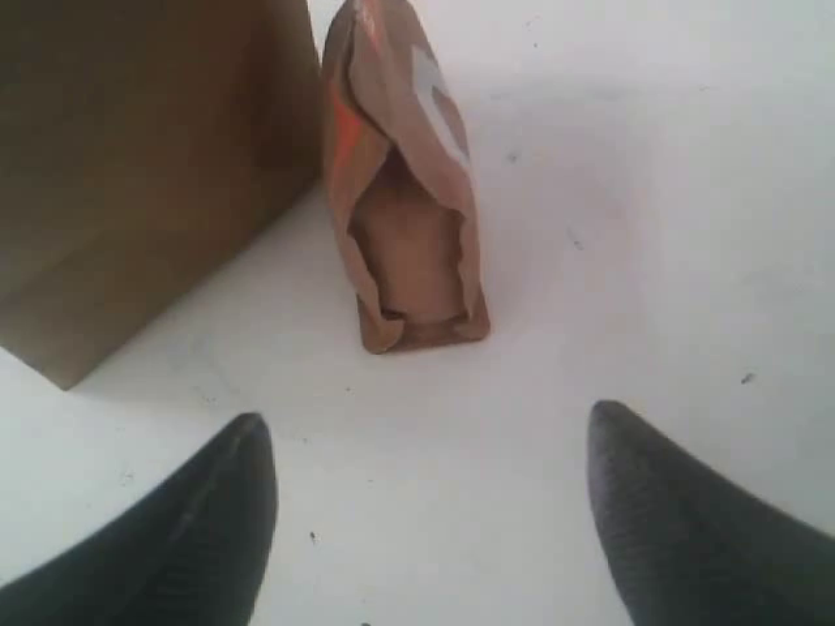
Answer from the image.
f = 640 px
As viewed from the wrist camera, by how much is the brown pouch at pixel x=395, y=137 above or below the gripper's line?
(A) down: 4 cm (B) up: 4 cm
(B)

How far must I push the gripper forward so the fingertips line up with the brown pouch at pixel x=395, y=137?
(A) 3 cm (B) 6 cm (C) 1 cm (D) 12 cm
(D)

